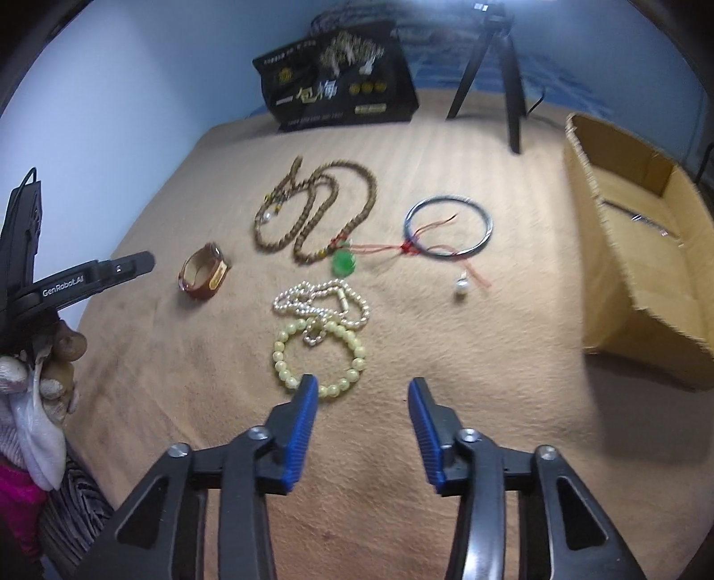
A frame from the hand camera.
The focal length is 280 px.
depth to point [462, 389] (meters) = 0.15
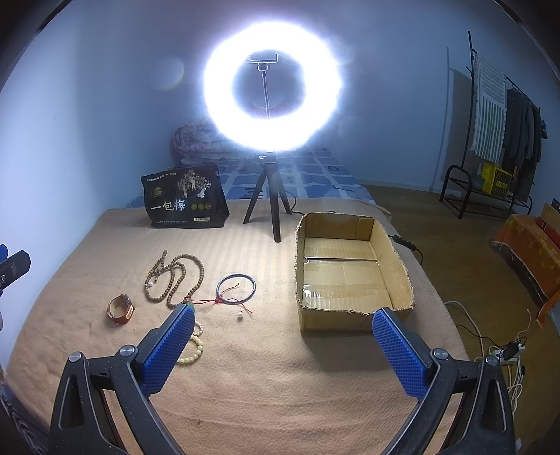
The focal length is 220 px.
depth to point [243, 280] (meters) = 0.39
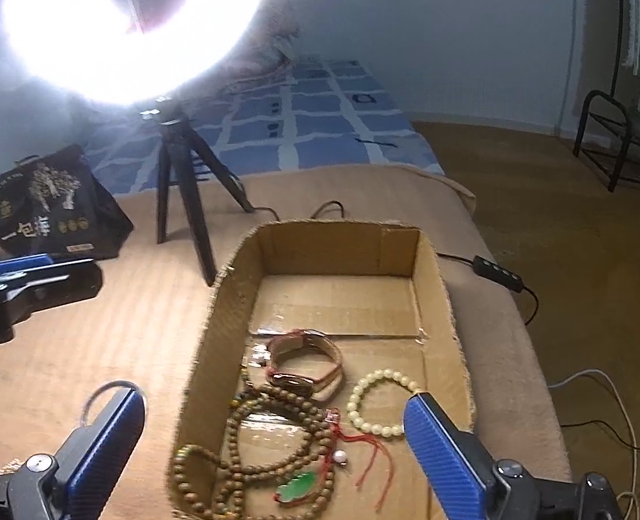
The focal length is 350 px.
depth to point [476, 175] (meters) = 1.21
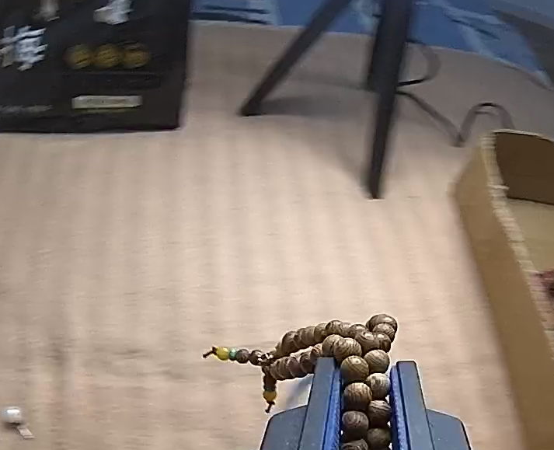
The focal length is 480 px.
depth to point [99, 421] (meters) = 0.21
